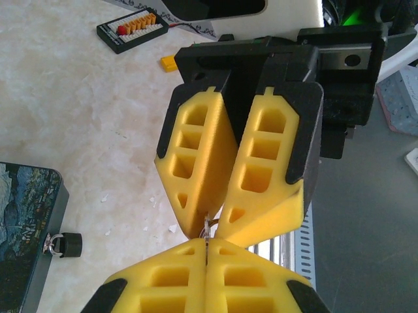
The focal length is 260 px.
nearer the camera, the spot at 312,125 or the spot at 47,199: spot at 312,125
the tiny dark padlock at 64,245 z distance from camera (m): 0.33
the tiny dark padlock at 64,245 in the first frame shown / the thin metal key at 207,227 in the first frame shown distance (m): 0.30
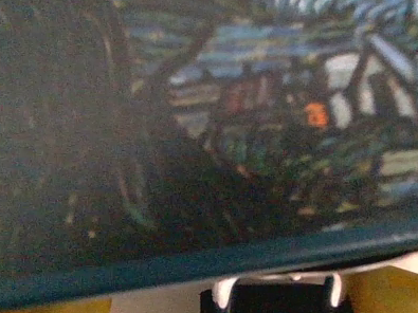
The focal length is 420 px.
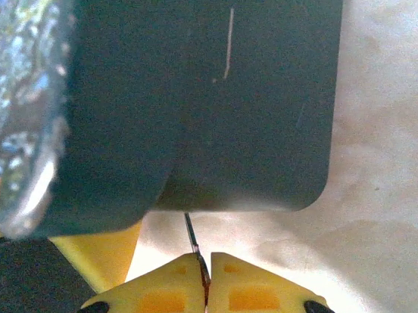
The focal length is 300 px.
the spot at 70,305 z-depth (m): 0.09
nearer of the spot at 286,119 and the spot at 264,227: spot at 286,119
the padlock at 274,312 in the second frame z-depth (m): 0.08
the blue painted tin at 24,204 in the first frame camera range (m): 0.29
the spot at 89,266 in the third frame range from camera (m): 0.09
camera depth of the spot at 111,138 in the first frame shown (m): 0.44
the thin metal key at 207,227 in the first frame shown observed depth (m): 0.11
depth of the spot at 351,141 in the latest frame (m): 0.10
